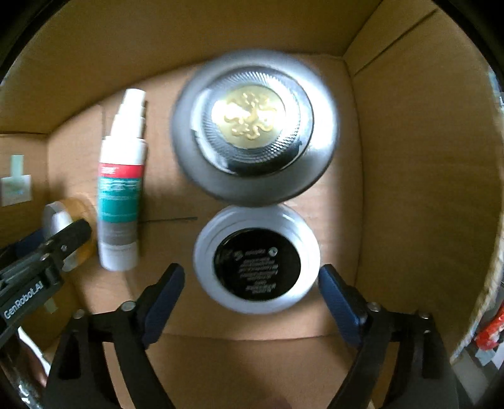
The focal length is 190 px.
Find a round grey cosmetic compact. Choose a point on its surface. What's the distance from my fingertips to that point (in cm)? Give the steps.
Where the fingertips would meet: at (252, 266), depth ≈ 12.9 cm
Round grey cosmetic compact: at (258, 270), depth ≈ 10.2 cm
Ahead = object depth − fingertip depth = 10.2 − 12.9 = -2.7 cm
Right of the fingertips ≈ 0.3 cm
Down from the fingertips ≈ -0.5 cm
Distance = √(ahead² + right² + down²) = √((-2.7)² + 0.3² + (-0.5)²) = 2.8 cm
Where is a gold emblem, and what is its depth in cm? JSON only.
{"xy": [249, 117], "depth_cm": 6.0}
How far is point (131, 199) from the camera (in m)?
0.114
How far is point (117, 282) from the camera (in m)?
0.149
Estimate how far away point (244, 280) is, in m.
0.104
